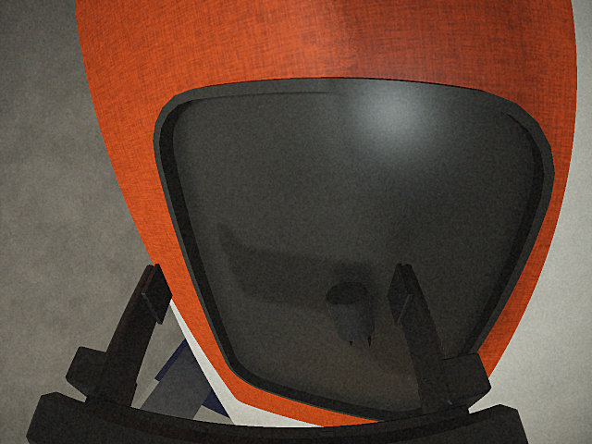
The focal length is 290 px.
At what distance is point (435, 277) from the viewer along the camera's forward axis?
0.465 ft

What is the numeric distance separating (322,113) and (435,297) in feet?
0.386

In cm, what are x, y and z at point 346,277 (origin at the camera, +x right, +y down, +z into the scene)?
(2.9, 3.2, 16.3)

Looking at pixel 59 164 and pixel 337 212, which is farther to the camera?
pixel 59 164

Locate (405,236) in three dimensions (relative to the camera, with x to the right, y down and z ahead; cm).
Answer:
(5.5, 0.7, 13.6)

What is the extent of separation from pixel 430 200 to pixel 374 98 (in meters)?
0.053

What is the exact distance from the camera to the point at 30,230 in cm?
34.8

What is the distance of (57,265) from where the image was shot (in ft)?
1.345

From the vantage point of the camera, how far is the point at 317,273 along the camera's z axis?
17.0cm

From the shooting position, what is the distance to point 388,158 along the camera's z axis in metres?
0.120

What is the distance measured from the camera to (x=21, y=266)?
0.333 metres

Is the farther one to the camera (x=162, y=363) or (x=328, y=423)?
(x=162, y=363)

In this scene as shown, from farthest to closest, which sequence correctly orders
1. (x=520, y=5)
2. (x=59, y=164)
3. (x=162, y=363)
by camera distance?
1. (x=162, y=363)
2. (x=59, y=164)
3. (x=520, y=5)

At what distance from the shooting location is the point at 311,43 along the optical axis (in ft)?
0.354

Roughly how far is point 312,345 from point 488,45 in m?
0.222

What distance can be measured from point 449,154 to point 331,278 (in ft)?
0.319

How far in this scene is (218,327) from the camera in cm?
23.7

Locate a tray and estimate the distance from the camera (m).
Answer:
[349, 216], 0.143 m
